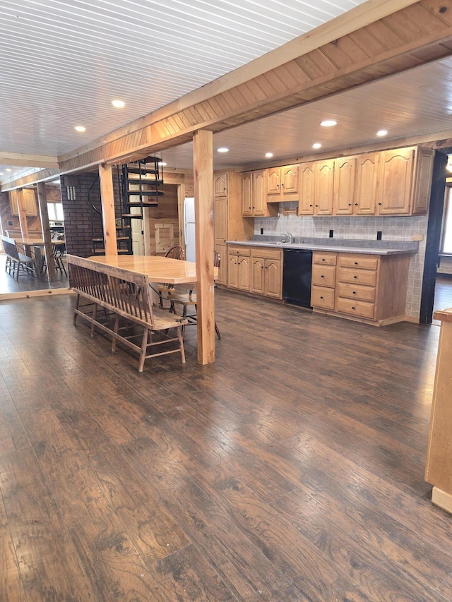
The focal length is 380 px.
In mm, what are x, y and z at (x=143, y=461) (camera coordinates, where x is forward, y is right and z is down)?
(2109, -456, 892)

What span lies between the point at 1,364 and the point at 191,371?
176 centimetres

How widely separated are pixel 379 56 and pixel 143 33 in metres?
1.33

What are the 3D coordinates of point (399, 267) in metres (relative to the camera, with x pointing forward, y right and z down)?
(4.80, 2.19, -0.43)

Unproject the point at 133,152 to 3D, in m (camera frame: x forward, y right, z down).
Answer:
(4.25, -1.03, -1.66)

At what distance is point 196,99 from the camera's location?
3.08 meters

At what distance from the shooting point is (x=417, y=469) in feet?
6.66

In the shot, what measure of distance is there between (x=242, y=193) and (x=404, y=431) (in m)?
5.54

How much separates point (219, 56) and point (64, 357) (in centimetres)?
289

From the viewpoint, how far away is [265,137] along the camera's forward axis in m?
4.63

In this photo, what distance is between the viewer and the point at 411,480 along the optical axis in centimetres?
194

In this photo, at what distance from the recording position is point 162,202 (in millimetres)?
8898

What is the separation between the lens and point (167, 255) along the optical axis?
5590mm

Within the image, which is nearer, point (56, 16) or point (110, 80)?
point (56, 16)

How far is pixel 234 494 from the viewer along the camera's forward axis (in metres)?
1.85

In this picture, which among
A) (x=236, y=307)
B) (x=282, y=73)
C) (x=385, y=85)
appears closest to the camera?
(x=282, y=73)

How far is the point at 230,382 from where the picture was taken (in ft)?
10.2

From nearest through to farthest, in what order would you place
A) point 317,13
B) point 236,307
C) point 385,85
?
point 317,13, point 385,85, point 236,307

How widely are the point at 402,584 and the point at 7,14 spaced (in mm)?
3162

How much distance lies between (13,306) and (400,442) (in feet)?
18.7

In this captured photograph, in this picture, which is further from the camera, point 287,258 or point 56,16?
point 287,258

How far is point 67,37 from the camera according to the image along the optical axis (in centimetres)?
224

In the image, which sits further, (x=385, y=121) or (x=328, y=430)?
(x=385, y=121)
